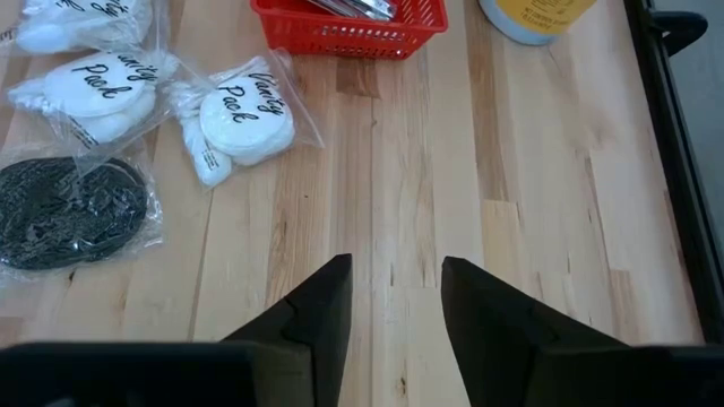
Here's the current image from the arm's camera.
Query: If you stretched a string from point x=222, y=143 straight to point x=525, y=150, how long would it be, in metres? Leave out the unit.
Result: 0.272
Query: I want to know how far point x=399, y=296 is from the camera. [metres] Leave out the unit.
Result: 0.282
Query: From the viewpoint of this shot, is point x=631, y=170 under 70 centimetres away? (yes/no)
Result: Yes.
